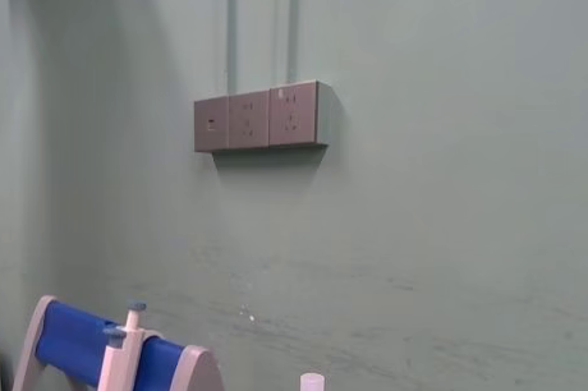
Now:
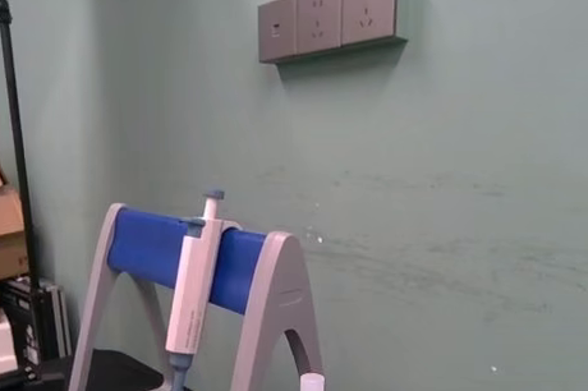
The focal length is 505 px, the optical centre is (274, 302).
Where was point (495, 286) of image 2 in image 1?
[409, 372]
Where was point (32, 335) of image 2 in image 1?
out of view
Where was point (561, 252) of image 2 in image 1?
[464, 344]
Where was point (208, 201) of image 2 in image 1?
[130, 313]
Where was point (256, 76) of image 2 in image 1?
[192, 162]
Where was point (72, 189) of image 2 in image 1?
[10, 251]
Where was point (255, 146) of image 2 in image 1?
[191, 226]
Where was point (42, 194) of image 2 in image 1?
out of view
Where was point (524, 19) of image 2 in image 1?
[426, 139]
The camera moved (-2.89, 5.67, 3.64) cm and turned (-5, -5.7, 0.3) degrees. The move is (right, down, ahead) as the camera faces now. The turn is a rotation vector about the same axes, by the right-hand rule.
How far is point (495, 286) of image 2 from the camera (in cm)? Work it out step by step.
Same point in image 1: (409, 372)
Lens distortion: small
Without the rotation = (409, 372) rotated by (5, 5.7, -0.3) degrees = (463, 328)
Parallax in y = 328 − 286 = 42 px
Pixels from centre = 328 − 302 = 26 px
Depth = (focal length × move down − pixels from centre × move ahead) / parallax = (505 × 5.67 − 26 × 3.64) / 42 = (2863.35 − 94.64) / 42 = 2768.71 / 42 = 65.9 cm
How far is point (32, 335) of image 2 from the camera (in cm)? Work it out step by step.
Same point in image 1: out of view, so can't triangulate
Depth by eye ≈ 163.2 cm
